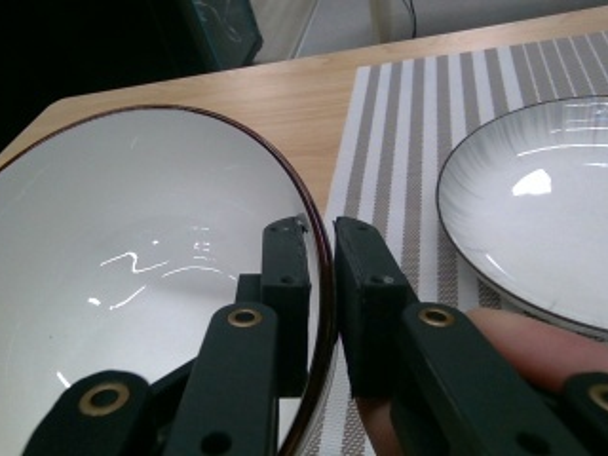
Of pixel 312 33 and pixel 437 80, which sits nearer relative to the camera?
pixel 437 80

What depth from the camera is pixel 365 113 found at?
0.400 metres

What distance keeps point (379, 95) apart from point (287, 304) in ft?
1.233

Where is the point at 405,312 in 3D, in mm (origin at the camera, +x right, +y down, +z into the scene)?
(18, 15, 73)

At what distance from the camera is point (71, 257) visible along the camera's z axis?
0.178 metres

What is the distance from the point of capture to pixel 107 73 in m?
1.345

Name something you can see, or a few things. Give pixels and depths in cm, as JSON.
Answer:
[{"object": "plate", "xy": [586, 204], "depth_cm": 26.3}]

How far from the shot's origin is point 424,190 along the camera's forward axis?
0.313 metres

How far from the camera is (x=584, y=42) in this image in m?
0.387

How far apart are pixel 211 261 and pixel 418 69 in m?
0.344

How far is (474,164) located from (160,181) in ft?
0.701

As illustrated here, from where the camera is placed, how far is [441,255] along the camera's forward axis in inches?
10.69

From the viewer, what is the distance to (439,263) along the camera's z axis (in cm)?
26.8

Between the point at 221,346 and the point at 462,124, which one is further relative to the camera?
the point at 462,124

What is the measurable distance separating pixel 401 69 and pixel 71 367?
0.402 meters

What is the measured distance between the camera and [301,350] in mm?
77

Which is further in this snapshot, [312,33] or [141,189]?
[312,33]

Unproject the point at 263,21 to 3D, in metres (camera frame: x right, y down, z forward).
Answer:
(-0.237, -1.186, 2.358)
